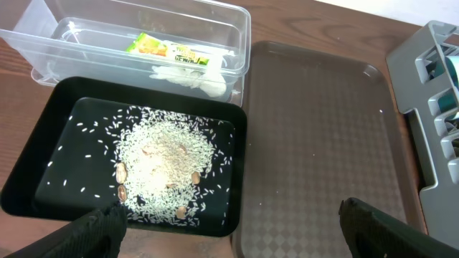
Question: Please report the distance between the fingertips and the black tray @ column 82, row 94. [cm] Say it as you would aloud.
Answer: thirty-five centimetres

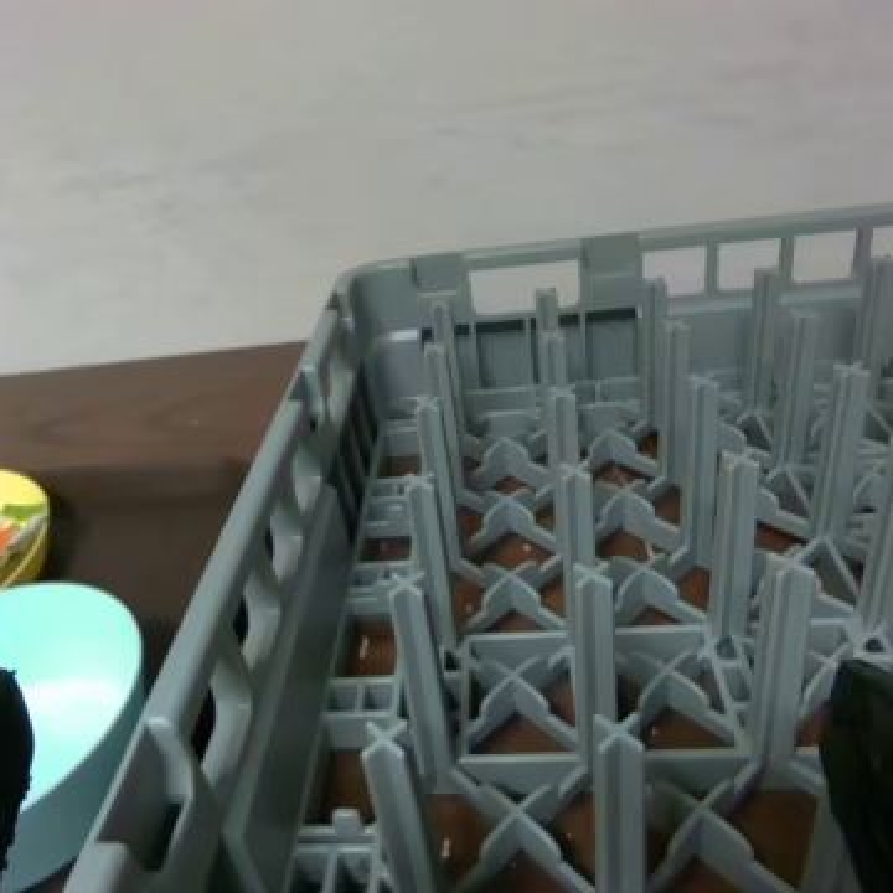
Question: Please report the distance between the fingertips and the grey rack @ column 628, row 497. [cm] Say it as you would aloud.
Answer: twenty-nine centimetres

